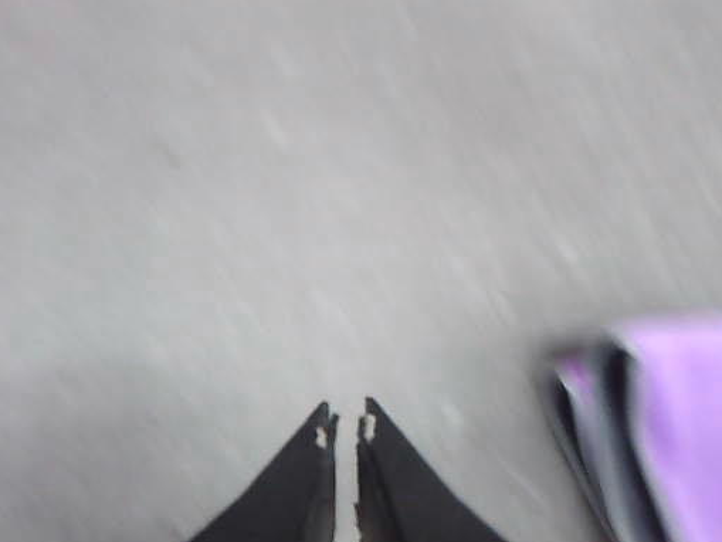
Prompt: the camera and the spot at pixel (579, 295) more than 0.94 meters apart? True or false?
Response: False.

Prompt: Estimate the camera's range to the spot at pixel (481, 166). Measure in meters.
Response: Its depth is about 0.466 meters.

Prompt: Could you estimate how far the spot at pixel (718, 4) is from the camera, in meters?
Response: The depth is 0.612 meters.

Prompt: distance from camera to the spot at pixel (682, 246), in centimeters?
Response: About 44.0 centimeters.

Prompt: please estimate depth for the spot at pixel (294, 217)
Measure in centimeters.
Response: 42.5 centimeters.

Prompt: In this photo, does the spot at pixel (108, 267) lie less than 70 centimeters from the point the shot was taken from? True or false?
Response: True.

